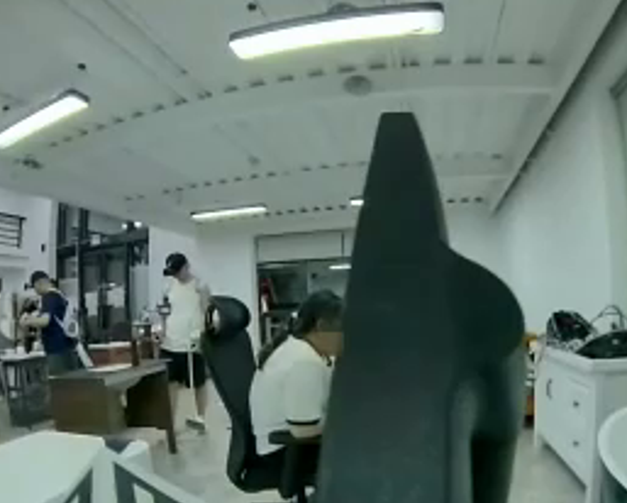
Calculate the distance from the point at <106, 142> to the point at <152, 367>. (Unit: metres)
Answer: 2.25
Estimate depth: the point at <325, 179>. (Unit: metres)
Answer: 4.77
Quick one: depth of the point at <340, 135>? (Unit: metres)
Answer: 3.92
